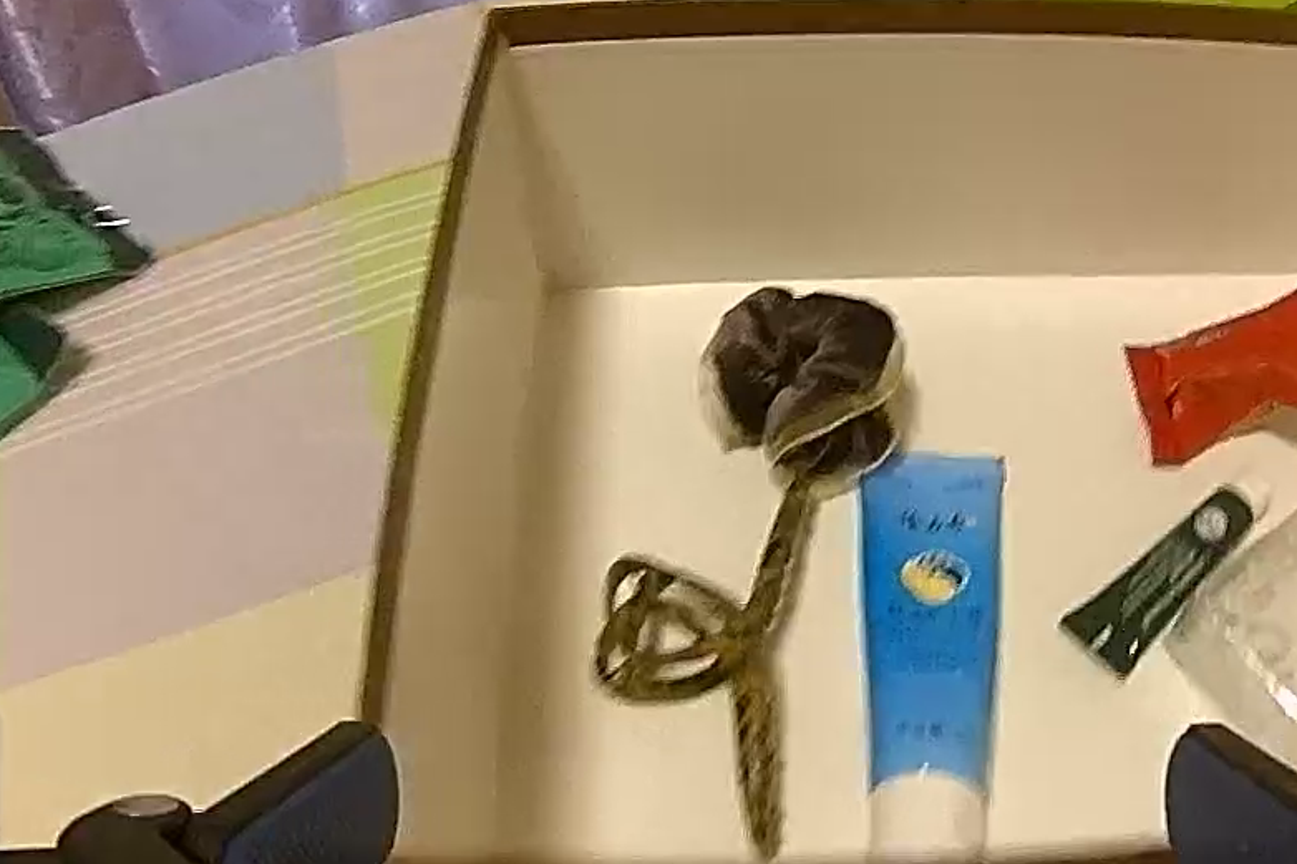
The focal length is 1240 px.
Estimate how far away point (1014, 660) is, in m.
0.333
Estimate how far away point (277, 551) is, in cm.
35.2
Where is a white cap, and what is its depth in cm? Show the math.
Location: (921, 815)
Edges: (872, 817), (986, 814)
Apparent size = sqrt((986 - 872)^2 + (817 - 814)^2) = 114 px
Actual size: about 2.8 cm
Distance = focal length * actual size / apparent size = 1240 * 2.8 / 114 = 30.5 cm
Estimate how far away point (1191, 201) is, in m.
0.392
